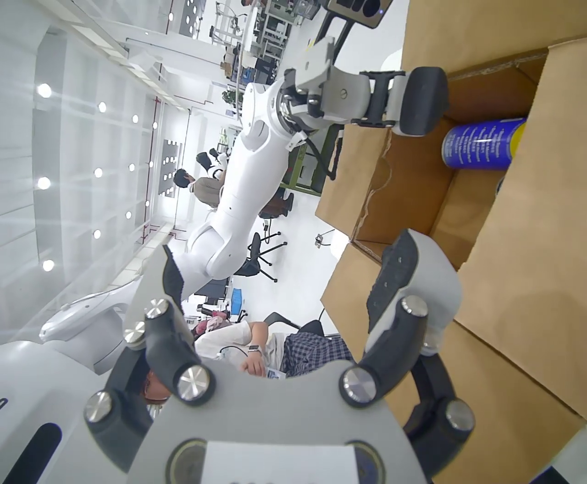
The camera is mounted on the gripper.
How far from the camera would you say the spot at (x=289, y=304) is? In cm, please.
246.7
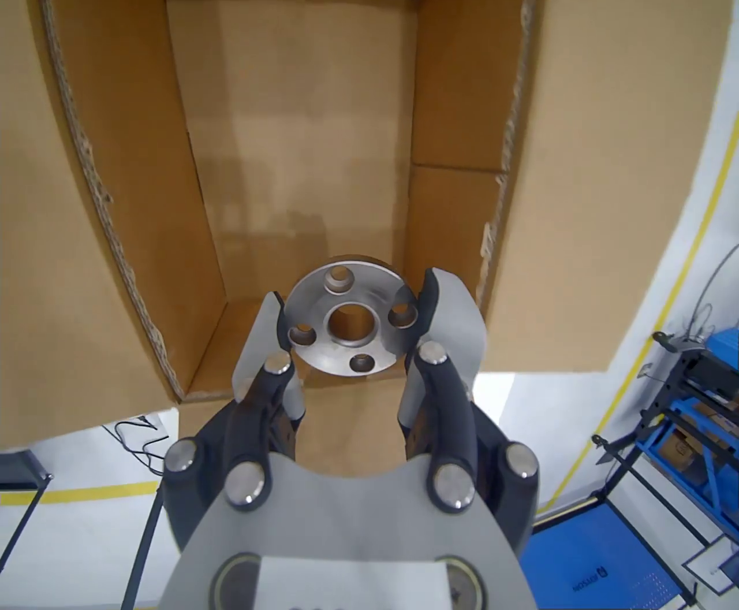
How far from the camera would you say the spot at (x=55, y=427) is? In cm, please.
16.5
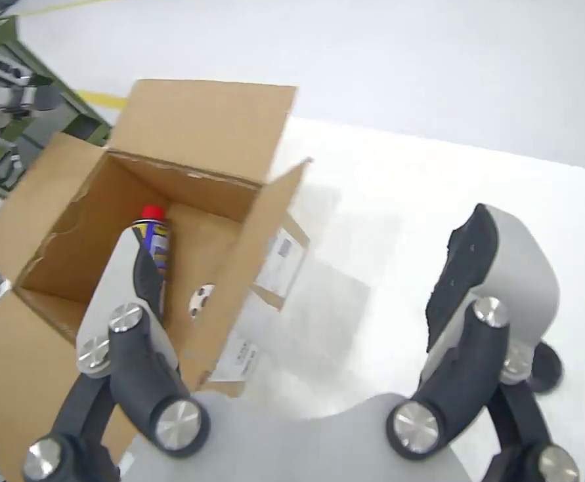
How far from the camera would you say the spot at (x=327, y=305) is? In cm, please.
43.2
